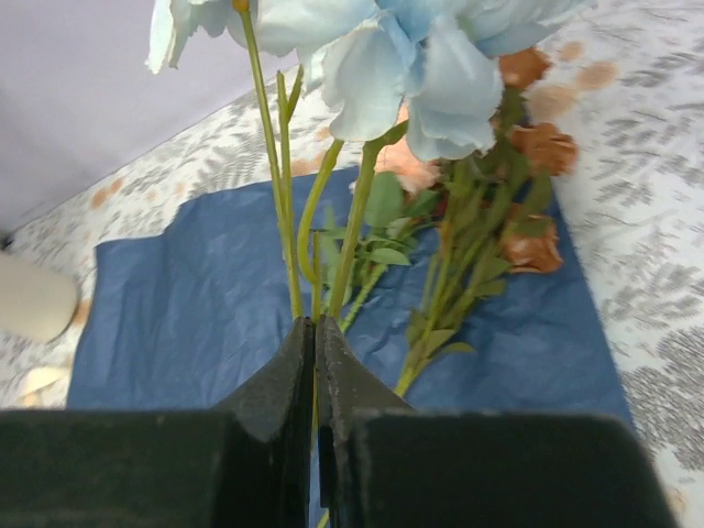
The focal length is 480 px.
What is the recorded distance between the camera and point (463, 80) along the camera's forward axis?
98 millimetres

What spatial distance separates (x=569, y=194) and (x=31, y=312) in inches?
24.57

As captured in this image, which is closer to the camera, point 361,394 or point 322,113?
point 361,394

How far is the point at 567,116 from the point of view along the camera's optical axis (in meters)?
0.409

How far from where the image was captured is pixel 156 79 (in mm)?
629

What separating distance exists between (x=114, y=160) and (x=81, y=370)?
362 mm

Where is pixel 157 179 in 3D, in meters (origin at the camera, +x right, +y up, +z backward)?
(-0.279, 0.121, -0.665)

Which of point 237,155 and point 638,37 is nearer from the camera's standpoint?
point 638,37

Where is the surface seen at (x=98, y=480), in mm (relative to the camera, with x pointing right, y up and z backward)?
(-16, -14, -29)

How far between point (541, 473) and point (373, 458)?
11 millimetres

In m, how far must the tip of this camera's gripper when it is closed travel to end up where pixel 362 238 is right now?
0.253

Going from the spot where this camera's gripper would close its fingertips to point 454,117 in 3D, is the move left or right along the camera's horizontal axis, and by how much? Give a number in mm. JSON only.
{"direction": "right", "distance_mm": 34}

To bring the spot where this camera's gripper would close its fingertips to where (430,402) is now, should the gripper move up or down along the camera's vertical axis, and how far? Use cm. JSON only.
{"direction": "down", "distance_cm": 8.3}

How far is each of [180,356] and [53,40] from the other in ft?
1.409

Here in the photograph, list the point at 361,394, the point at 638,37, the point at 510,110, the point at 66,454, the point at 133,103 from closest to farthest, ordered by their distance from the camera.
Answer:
the point at 66,454, the point at 361,394, the point at 510,110, the point at 638,37, the point at 133,103

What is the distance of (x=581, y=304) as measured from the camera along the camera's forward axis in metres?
0.339

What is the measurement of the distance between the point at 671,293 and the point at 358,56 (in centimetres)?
30.9

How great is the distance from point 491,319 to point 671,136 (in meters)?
0.186

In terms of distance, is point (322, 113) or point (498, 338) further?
point (322, 113)

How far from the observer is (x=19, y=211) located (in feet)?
2.640

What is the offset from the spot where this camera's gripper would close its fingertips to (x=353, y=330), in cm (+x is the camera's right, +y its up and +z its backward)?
(1.2, -3.7, -26.2)

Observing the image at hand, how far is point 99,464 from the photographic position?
0.030 meters

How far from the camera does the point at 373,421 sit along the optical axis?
33mm

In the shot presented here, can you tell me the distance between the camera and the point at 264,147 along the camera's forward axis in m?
0.580

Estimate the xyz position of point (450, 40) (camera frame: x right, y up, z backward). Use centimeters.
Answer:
(1.9, 4.4, -9.5)

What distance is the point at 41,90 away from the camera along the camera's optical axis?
61.6 cm

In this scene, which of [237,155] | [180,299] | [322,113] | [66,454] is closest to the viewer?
[66,454]
